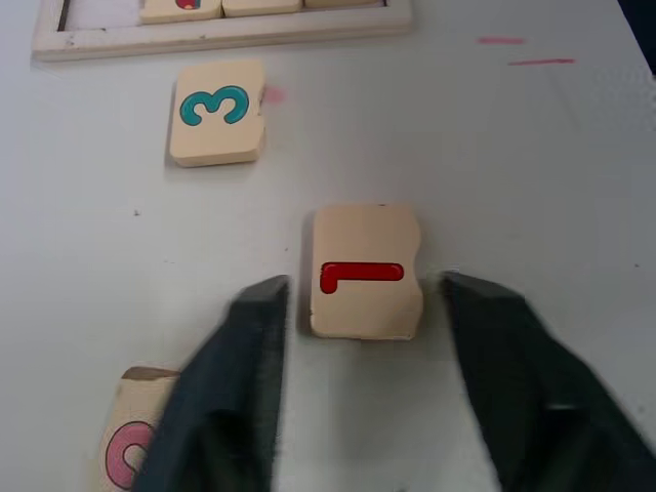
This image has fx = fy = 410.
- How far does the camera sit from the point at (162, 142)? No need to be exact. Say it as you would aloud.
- Twelve centimetres.
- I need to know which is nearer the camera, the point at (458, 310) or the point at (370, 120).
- The point at (458, 310).
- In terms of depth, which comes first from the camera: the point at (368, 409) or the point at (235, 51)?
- The point at (368, 409).
